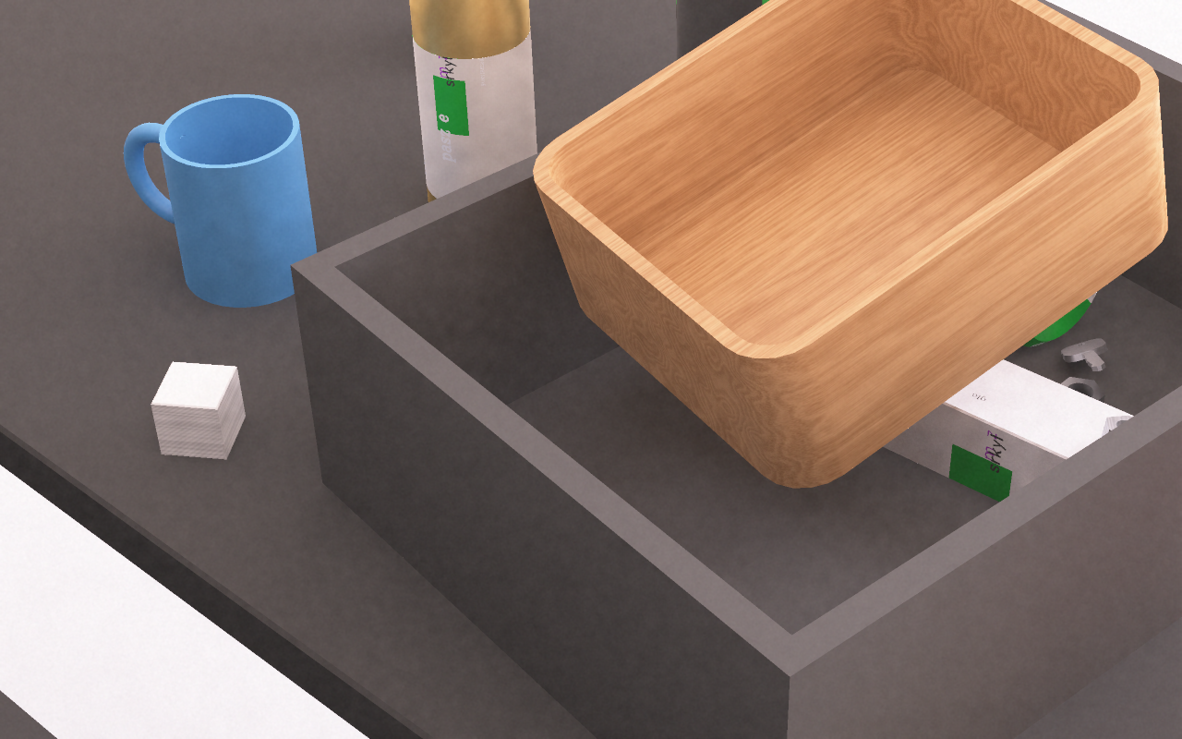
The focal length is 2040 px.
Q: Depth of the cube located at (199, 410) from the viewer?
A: 913 millimetres
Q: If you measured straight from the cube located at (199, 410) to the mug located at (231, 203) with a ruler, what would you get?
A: 120 millimetres
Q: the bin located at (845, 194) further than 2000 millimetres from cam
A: no
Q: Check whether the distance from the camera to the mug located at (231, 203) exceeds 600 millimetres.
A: yes
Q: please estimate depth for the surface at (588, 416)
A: 942 millimetres
